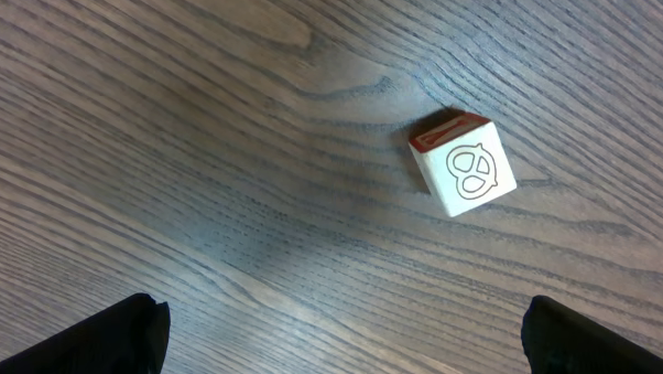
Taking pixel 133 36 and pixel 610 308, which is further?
pixel 610 308

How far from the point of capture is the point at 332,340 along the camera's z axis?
20.4 cm

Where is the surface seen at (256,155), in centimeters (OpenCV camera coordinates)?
(-3.6, -1.5, 17.1)

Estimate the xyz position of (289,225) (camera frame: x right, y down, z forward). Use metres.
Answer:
(-0.022, 0.020, 0.182)

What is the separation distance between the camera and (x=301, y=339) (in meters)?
0.204

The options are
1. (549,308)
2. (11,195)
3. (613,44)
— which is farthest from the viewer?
(11,195)

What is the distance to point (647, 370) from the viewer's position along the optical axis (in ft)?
0.195

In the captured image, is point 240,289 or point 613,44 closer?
point 613,44

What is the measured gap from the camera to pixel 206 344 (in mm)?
205

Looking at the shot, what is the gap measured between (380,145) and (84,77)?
0.139 m

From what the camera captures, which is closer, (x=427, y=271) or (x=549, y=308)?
(x=549, y=308)

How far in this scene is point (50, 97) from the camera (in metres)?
0.164

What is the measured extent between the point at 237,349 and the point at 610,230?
0.696 feet

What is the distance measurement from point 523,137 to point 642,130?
0.056 metres

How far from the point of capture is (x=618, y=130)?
0.166 m

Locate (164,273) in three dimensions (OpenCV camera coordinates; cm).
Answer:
(-9.0, 4.6, 19.1)

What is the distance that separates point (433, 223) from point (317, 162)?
0.066m

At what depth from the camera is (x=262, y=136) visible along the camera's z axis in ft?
0.553

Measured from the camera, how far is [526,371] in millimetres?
209

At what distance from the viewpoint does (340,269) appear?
0.622ft

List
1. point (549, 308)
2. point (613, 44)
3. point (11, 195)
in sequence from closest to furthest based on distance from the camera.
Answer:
1. point (549, 308)
2. point (613, 44)
3. point (11, 195)

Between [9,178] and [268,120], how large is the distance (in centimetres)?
13.3

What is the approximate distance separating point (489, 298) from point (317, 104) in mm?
139
